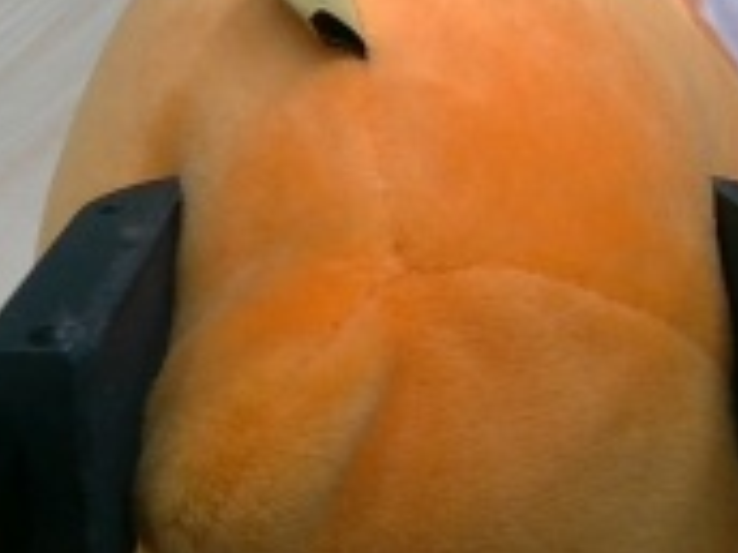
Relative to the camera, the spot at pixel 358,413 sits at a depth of 2.9 inches.
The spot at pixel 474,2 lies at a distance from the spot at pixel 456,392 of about 1.4 inches.
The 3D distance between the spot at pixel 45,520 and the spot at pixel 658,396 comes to 2.0 inches.
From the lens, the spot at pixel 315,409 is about 2.9 inches away.
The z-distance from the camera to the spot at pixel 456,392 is 3.0 inches.
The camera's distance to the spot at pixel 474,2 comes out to 3.4 inches.
